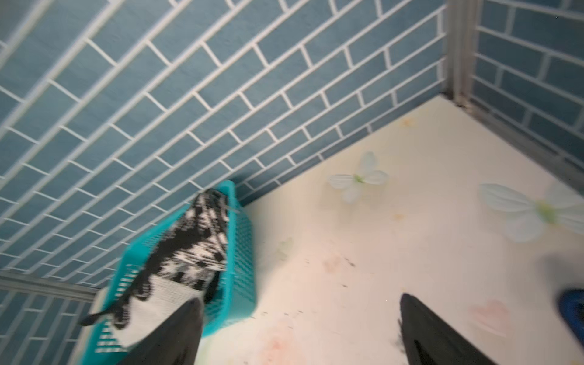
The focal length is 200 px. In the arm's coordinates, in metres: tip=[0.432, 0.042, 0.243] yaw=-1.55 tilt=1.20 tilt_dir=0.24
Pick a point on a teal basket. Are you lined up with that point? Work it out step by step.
Teal basket: pixel (232, 306)
Where the gripper would land if lowered straight down: (384, 342)
Gap right in the picture ≈ -0.197 m
Gap up in the picture ≈ 0.041 m
Picture right, in the arm's axes = (cos(yaw), sin(yaw)) = (cos(-1.55), sin(-1.55)) = (0.021, -1.000)
Picture up, in the arm's axes = (-sin(yaw), cos(yaw)) = (1.000, 0.021)
Move = gap right · picture right + gap up · picture up = -0.197 · (0.021, -1.000) + 0.041 · (1.000, 0.021) = (0.037, 0.198) m
Target = tip + move = (0.432, 0.042) + (0.037, 0.198) = (0.469, 0.240) m
Distance to move = √(0.037² + 0.198²) = 0.201 m
Lined up (within 0.02 m)? 0.201 ≥ 0.02, so no
